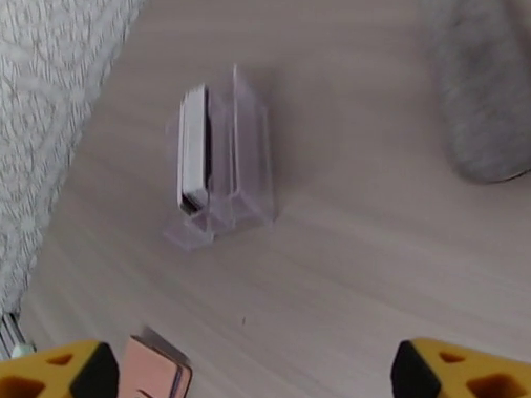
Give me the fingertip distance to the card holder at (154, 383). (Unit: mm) 298 mm
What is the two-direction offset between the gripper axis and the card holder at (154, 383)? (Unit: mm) left by 94 mm / down by 244 mm
